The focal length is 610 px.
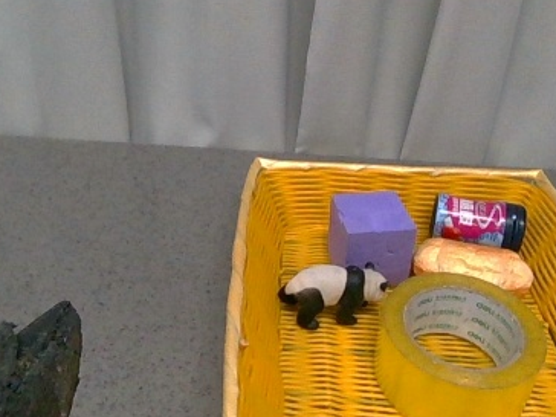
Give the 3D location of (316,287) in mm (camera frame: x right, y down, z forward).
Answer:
(29, 60, 464)

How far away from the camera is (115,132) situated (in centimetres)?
72.4

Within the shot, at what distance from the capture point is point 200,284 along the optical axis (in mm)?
525

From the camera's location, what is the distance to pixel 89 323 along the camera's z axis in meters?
0.48

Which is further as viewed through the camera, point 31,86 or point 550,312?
point 31,86

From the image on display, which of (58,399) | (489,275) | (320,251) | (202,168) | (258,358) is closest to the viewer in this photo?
(58,399)

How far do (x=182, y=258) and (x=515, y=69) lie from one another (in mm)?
423

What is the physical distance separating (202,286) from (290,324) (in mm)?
89

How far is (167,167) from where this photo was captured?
27.18 inches

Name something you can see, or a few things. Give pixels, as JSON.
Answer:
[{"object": "tape", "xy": [460, 355]}]

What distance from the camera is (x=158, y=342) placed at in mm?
467

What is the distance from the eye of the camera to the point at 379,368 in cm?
42.8

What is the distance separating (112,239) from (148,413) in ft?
0.68

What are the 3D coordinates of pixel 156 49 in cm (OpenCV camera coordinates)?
(-13.5, -17.6, 67.7)

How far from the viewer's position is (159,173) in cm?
67.9

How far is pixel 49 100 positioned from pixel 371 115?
37.3 cm

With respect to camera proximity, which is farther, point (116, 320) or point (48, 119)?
point (48, 119)

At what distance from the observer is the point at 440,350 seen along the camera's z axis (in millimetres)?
472
